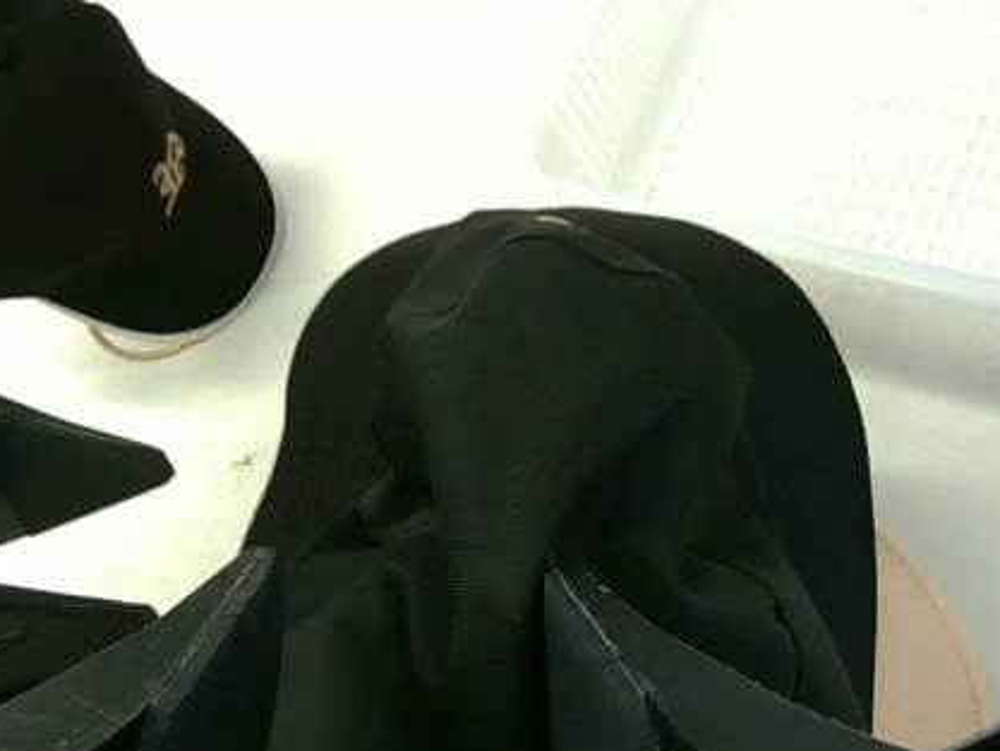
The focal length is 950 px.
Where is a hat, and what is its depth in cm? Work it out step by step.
Position in the image: (13, 154)
Opposite edges: (28, 296), (81, 1)
Span in pixels = sqrt((81 - 28)**2 + (296 - 1)**2) = 300 px
Actual span ~ 15.9 cm
Distance = focal length * actual span / span in pixels = 950 * 15.9 / 300 = 50.4 cm
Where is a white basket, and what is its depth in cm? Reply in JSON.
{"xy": [886, 68], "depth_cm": 51.8}
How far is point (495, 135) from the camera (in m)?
0.610
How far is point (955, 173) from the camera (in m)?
0.486
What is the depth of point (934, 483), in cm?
44.8
